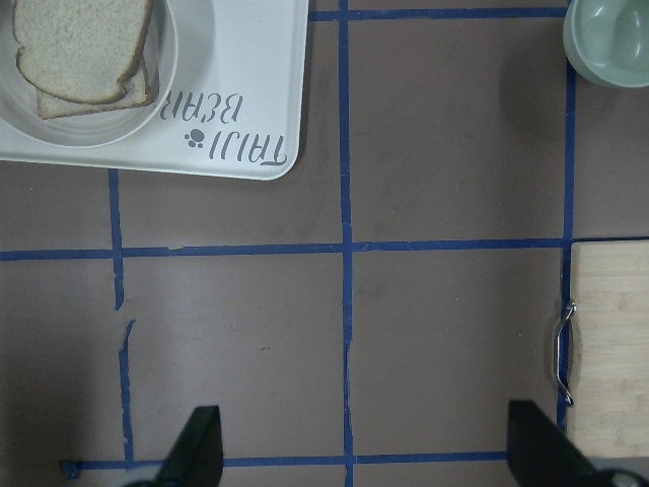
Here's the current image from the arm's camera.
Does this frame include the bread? yes
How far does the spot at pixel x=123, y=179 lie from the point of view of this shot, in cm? around 49.4 centimeters
